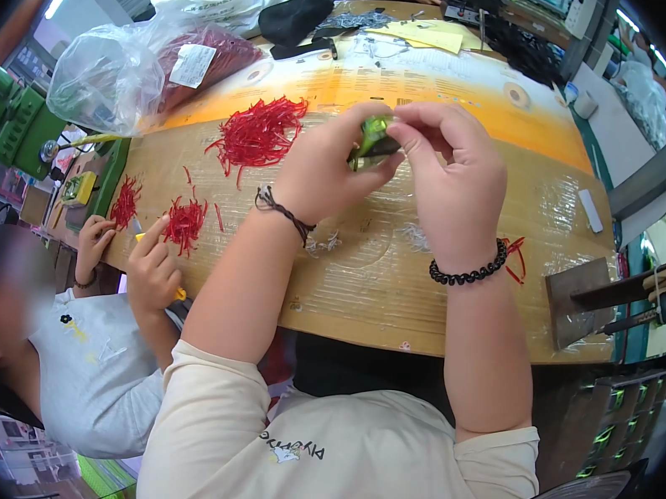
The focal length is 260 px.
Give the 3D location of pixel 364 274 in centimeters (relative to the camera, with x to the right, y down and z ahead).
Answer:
(3.6, 2.9, 29.4)

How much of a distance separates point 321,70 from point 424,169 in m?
0.377

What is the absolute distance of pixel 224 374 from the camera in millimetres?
232

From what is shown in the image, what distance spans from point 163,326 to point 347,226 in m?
0.295

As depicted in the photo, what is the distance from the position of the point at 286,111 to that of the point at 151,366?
487 millimetres

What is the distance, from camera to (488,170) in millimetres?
131

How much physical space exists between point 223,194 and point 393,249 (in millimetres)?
258

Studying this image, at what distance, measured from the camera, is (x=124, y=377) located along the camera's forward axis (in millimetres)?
271

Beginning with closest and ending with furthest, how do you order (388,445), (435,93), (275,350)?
(388,445)
(435,93)
(275,350)

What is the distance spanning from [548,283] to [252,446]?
39.0 centimetres

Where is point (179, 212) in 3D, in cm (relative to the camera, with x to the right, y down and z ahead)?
(-24.0, -6.0, 35.1)

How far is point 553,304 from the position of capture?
0.238 meters

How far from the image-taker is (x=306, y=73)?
1.328ft

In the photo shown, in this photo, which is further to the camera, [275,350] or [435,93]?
[275,350]

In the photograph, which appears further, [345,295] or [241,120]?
[241,120]

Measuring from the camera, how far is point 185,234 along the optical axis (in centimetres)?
34.3

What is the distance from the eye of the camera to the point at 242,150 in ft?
1.189

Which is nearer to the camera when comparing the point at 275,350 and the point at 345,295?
the point at 345,295

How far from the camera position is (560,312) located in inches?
9.12

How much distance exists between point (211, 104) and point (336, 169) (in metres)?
0.409

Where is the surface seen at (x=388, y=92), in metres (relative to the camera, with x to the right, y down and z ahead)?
(0.092, -0.260, 0.362)

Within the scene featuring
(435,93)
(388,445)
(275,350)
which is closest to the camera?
(388,445)

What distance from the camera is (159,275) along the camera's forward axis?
0.878 ft
